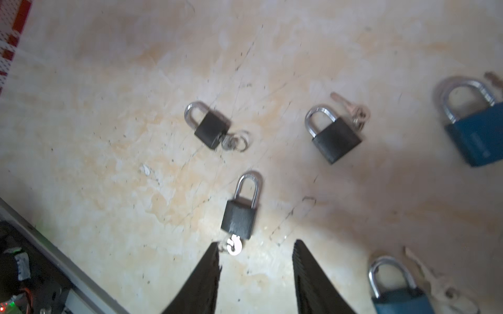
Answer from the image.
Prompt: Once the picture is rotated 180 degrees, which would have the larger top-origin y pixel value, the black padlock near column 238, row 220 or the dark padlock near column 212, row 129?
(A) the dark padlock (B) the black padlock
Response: A

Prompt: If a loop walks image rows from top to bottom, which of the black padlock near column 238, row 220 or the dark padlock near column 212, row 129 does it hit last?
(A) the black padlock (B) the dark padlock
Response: A

